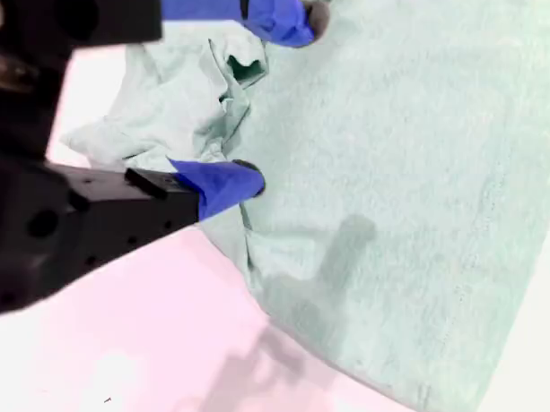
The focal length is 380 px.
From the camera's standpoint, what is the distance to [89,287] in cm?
27.4

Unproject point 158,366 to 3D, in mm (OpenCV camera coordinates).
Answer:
(-62, 95, 220)

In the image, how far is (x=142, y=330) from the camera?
235 millimetres

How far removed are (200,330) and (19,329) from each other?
0.175 m

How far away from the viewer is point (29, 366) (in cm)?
28.4

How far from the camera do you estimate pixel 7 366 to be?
0.976 ft

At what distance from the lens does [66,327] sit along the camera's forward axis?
27.5 cm

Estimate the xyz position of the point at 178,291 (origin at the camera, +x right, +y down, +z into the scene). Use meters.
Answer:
(-0.054, 0.053, 0.227)

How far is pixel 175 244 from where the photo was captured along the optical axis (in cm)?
23.6

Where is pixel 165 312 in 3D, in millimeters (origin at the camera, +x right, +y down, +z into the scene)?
(-61, 66, 228)

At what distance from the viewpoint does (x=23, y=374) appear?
28.4 cm

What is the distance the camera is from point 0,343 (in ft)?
1.023

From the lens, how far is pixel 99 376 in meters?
0.243
